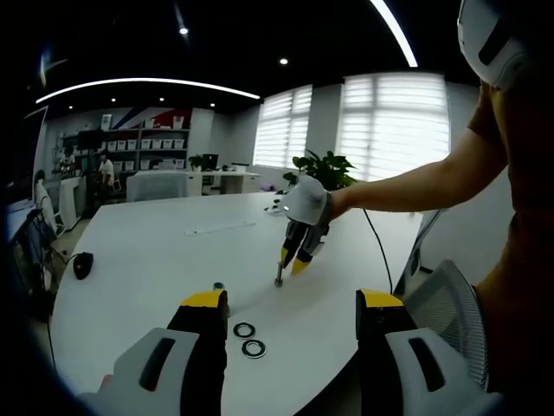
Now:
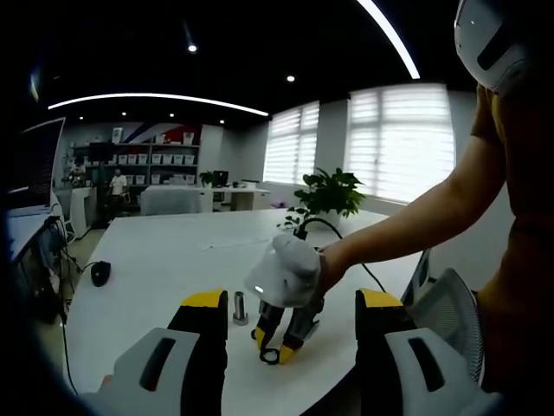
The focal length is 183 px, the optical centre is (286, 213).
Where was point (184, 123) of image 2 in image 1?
[174, 107]
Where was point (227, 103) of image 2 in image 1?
[218, 86]
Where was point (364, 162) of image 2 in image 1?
[357, 147]
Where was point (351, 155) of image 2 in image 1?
[342, 140]
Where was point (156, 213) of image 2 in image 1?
[144, 199]
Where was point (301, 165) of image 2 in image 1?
[292, 149]
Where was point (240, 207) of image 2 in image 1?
[229, 190]
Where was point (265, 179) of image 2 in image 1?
[255, 163]
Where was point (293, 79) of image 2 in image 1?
[286, 62]
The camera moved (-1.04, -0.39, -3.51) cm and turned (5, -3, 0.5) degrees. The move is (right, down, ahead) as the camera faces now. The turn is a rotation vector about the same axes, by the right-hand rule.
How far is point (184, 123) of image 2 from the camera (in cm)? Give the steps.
Same point in image 1: (174, 107)
Lens distortion: too large to triangulate
Depth ≈ 432.1 cm
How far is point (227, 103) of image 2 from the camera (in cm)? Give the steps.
Same point in image 1: (218, 86)
Lens distortion: too large to triangulate
Depth ≈ 383.5 cm
